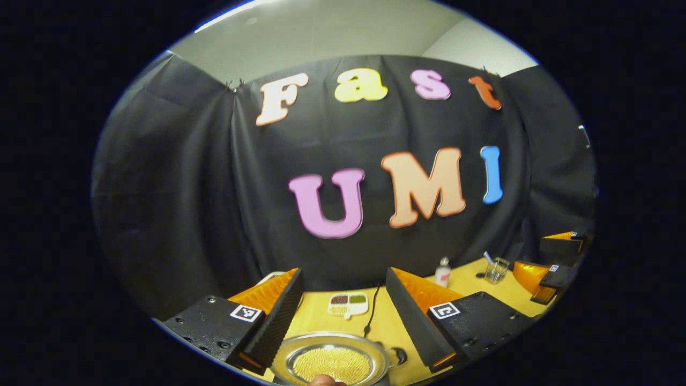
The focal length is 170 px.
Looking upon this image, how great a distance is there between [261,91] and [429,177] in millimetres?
947

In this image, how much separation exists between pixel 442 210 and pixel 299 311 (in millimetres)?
731

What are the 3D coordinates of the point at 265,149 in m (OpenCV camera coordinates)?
(-0.343, -0.234, 0.670)

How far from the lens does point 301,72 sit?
65.5cm

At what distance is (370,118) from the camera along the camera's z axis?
2.038ft

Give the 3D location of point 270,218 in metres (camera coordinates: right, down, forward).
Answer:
(-0.307, 0.107, 0.675)

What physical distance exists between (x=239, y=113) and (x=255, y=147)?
0.949ft

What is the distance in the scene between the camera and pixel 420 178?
597mm

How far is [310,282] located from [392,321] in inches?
16.30

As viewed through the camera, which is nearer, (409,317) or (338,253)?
(409,317)

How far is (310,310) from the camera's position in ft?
1.712

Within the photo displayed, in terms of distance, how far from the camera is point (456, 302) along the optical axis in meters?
0.063

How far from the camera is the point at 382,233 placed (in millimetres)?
644

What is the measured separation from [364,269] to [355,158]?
1.684 ft

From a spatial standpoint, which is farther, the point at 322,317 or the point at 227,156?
the point at 227,156

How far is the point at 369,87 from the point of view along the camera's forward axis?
620 millimetres

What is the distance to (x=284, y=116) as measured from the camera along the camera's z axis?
66.9cm

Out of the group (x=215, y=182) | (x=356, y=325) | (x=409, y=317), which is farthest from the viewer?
(x=215, y=182)

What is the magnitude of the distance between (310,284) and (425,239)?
55.2 cm

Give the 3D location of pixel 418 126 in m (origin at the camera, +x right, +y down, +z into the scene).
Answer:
(0.308, -0.324, 0.596)

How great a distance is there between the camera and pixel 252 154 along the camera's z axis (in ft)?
2.204

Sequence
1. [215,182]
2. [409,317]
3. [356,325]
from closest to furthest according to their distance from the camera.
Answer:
[409,317] < [356,325] < [215,182]

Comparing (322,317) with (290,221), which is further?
(290,221)
